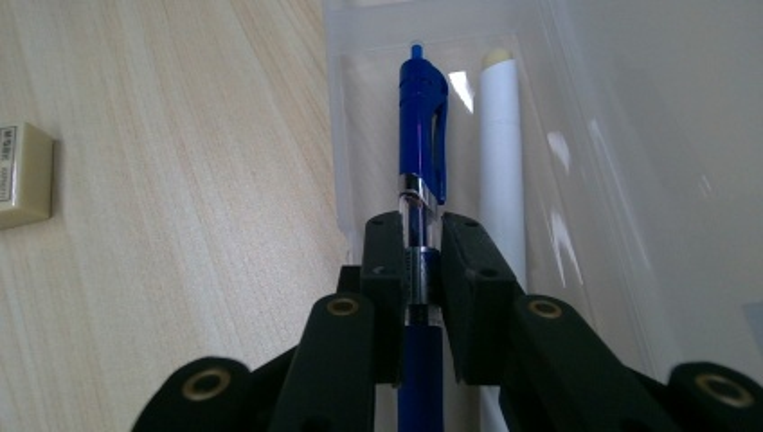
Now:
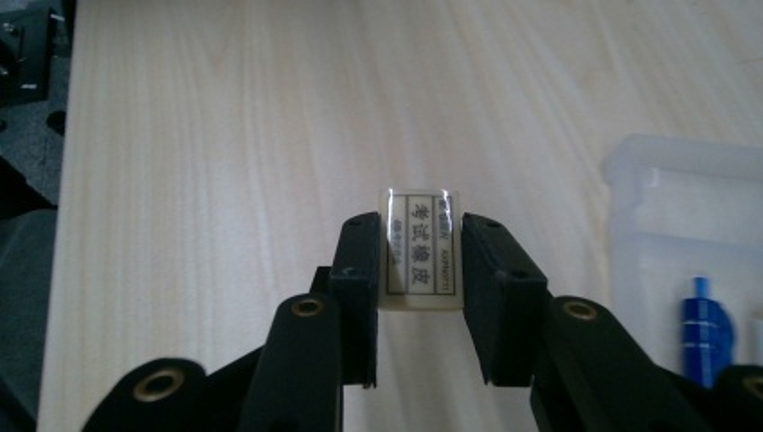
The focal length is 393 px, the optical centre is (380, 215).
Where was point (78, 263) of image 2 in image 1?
out of view
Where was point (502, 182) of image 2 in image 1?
[225, 20]
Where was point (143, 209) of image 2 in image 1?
out of view
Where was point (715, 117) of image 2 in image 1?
out of view
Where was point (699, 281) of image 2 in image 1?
[415, 52]
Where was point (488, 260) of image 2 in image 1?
on the gripper
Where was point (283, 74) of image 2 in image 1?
out of view
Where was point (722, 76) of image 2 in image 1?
out of view
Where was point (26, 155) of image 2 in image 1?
out of view
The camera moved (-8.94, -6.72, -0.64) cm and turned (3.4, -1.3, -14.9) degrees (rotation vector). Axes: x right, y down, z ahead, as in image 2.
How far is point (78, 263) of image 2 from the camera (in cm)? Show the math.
Match in image 1: out of view, so can't triangulate
Estimated depth: about 15.2 cm
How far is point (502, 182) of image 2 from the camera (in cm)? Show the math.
Match in image 1: (225, 20)
Lens distortion: small
Without the rotation = (225, 20) rotated by (-3.4, 1.3, 14.9) degrees = (290, 19)
Shift in x = 290 - 502 = -212 px
Pixels from centre = 290 - 380 = -90 px
Depth = (focal length * move right - pixels from centre * move ahead) / shift = (393 * (-8.94) - (-90) * (-0.64)) / (-212) = (-3513.42 - 57.6) / (-212) = -3571.02 / (-212) = 16.8 cm
